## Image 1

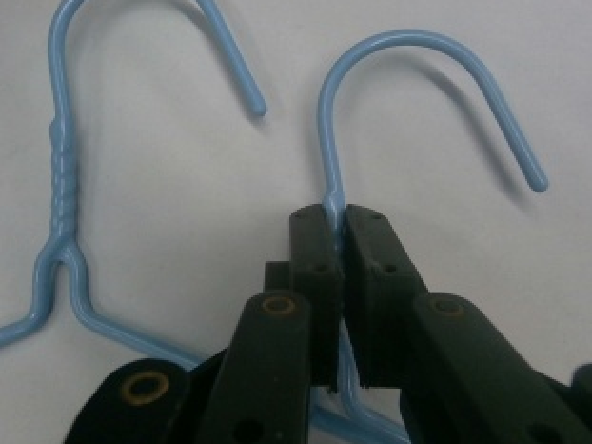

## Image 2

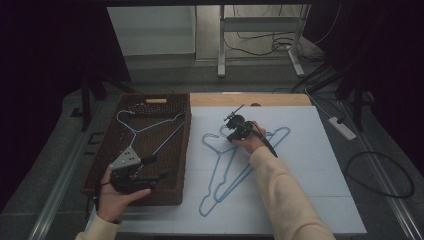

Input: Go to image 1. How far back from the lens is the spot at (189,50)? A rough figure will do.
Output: 12 cm.
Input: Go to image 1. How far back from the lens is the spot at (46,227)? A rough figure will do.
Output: About 11 cm from the camera.
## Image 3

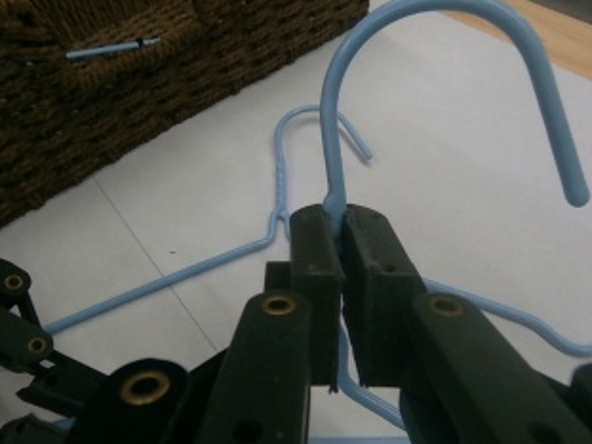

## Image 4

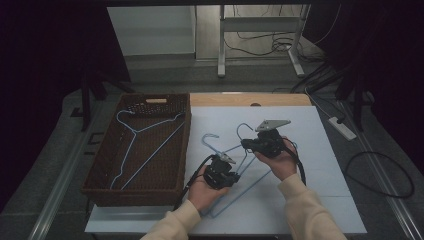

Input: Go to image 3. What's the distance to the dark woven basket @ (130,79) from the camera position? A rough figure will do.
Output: It's about 25 cm away.
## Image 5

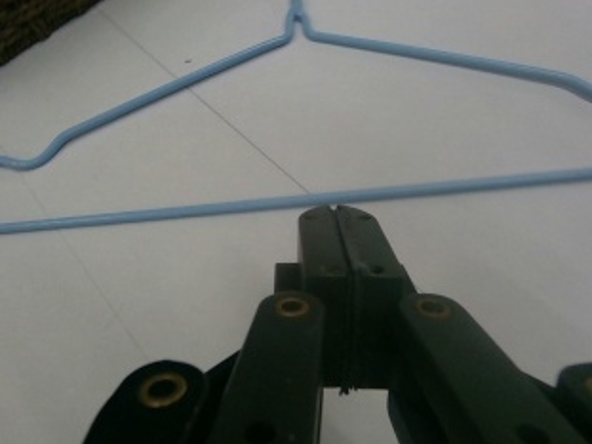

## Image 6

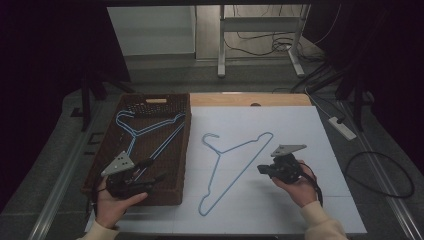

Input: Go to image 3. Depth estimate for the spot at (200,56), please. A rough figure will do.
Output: It's about 27 cm away.
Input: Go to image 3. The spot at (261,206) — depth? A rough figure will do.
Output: I'd say 24 cm.
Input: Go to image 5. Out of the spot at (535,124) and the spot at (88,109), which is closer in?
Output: It looks like the spot at (535,124) is nearer.
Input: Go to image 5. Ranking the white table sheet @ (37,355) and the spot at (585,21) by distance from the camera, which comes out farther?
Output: It's the spot at (585,21).
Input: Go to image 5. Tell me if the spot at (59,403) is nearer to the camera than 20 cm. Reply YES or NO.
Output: YES.
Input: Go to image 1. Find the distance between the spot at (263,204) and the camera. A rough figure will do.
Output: 11 cm from the camera.
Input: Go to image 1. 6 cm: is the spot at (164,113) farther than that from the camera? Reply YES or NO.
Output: YES.
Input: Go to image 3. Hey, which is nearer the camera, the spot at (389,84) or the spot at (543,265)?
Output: Going with the spot at (543,265).
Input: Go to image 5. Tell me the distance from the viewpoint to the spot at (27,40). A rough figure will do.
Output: I'd estimate 24 cm.
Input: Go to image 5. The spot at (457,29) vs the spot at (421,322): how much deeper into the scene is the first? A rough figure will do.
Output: Around 14 cm deeper.
